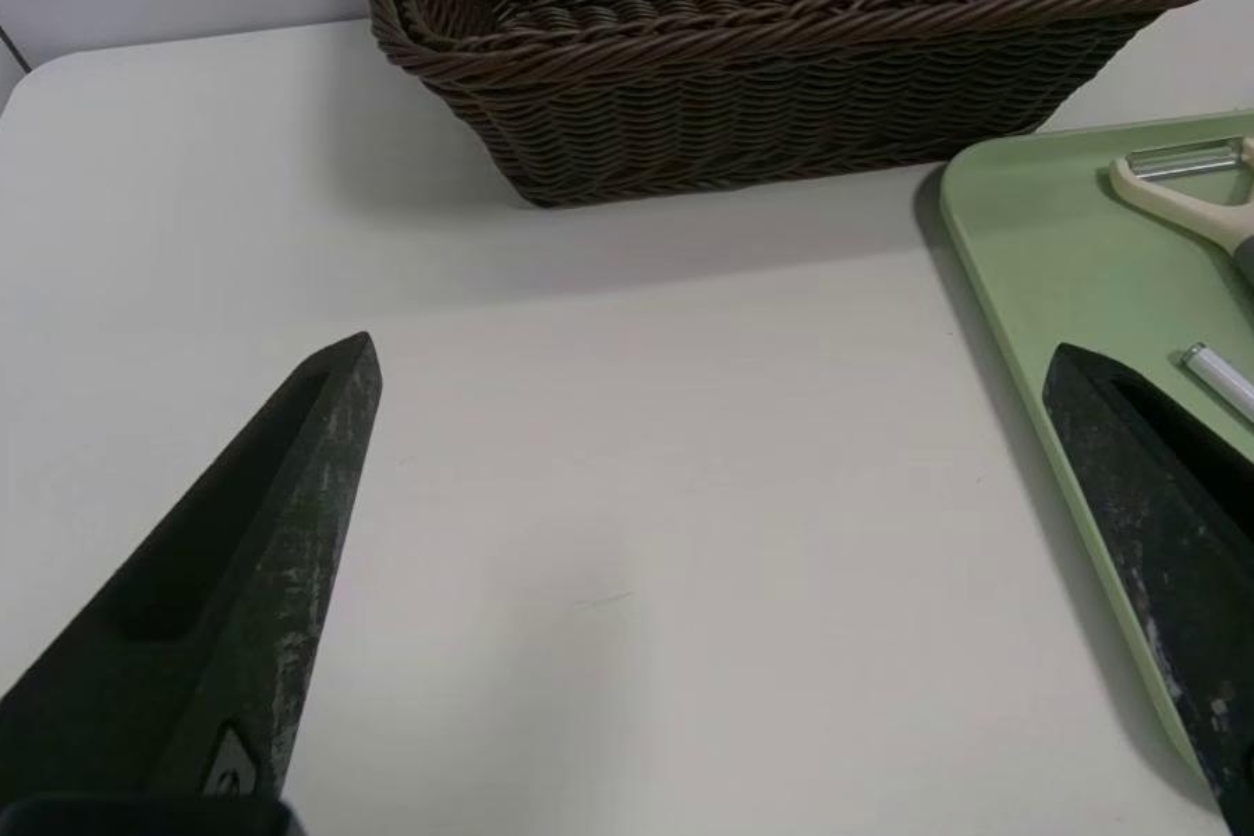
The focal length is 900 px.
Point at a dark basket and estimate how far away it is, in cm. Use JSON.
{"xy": [793, 25], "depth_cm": 28.5}
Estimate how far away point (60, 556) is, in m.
0.300
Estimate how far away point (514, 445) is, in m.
0.317
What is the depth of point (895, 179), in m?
0.385
